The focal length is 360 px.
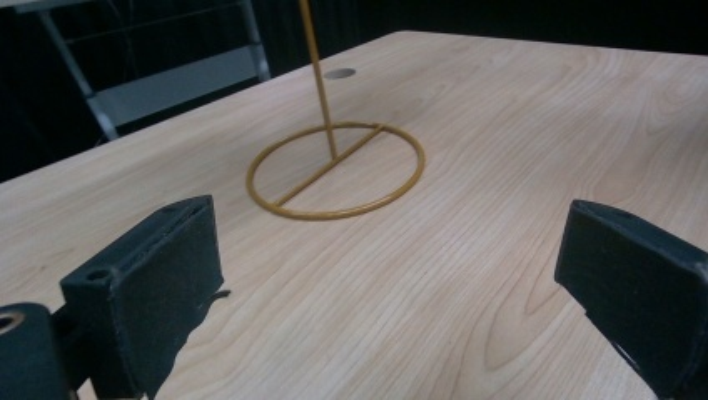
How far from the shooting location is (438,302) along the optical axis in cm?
20.0

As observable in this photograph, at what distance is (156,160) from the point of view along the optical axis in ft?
1.267

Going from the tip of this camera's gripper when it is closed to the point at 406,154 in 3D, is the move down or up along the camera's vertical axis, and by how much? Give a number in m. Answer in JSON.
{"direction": "up", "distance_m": 0.050}

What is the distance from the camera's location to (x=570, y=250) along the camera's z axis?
8.7 centimetres

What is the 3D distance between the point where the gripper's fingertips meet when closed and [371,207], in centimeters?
15.8

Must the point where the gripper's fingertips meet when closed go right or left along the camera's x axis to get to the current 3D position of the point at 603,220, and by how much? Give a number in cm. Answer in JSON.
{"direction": "right", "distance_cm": 4.4}

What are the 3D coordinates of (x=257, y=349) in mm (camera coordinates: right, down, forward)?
(-51, 79, 191)

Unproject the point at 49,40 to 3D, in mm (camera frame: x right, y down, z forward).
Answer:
(-1108, -581, 1308)

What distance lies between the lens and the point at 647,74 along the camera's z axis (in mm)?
416

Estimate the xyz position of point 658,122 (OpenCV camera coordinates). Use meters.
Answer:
(0.276, -0.071, 0.326)

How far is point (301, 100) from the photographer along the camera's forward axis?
18.76 inches

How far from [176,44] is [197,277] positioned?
2.084 metres

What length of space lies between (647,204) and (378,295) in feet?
0.635

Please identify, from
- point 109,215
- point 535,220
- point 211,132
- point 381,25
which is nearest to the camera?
point 535,220

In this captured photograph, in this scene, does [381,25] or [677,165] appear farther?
[381,25]

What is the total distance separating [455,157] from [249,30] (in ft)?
5.573

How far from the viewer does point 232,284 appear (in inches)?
9.04

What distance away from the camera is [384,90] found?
47.0 centimetres

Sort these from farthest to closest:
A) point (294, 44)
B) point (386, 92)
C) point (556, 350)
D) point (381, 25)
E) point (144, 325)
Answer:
point (294, 44), point (381, 25), point (386, 92), point (556, 350), point (144, 325)

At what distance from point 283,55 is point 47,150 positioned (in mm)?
1465

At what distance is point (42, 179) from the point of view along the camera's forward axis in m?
0.383

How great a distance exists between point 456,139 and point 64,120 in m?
1.838

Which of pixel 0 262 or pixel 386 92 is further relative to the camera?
pixel 386 92

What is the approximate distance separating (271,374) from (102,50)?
1906 mm

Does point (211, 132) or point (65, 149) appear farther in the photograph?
point (65, 149)

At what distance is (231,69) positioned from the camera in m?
1.766

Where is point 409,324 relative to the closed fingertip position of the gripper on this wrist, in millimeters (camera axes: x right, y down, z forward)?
(20, 58, 78)
